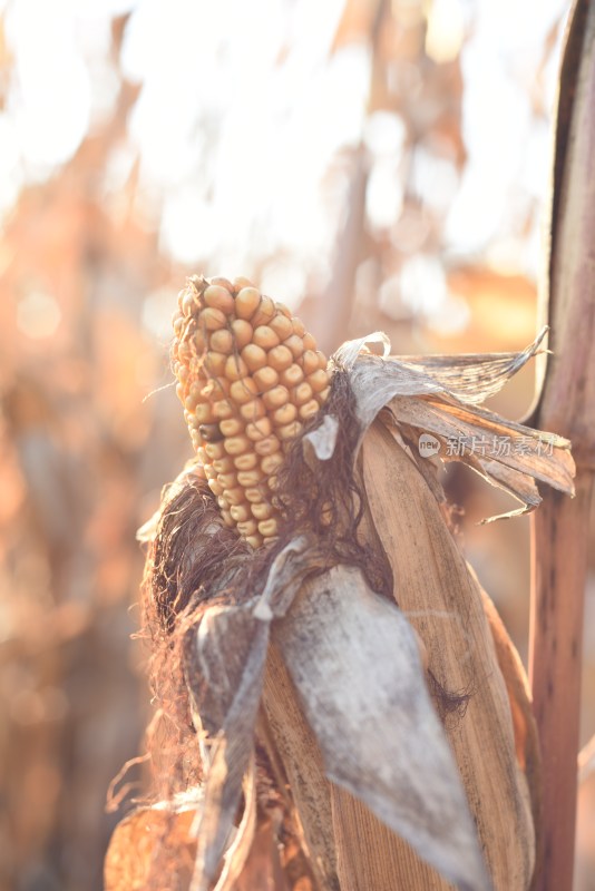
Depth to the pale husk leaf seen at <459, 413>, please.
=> ~36 cm
